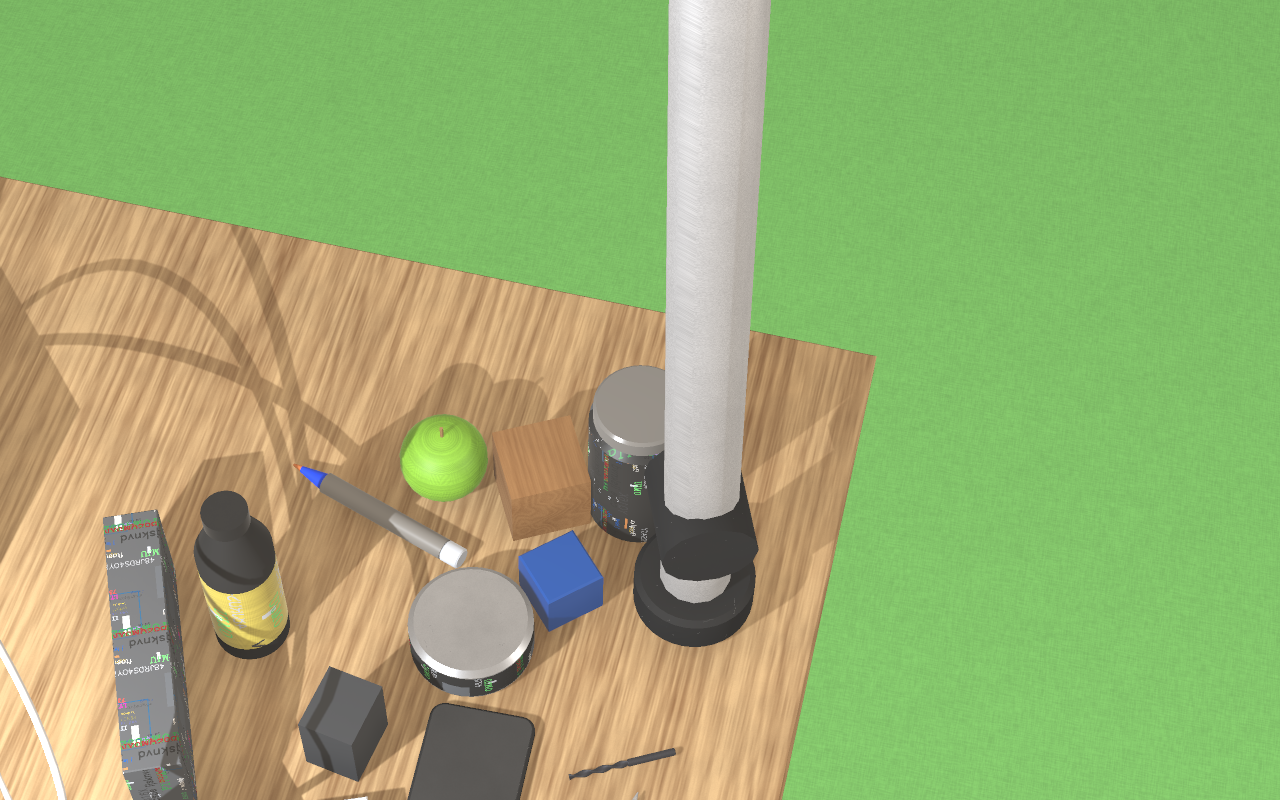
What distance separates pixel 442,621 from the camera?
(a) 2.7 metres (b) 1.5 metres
(b)

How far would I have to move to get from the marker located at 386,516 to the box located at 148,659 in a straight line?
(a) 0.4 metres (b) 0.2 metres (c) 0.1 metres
(b)

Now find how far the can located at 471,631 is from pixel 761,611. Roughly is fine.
0.2 metres

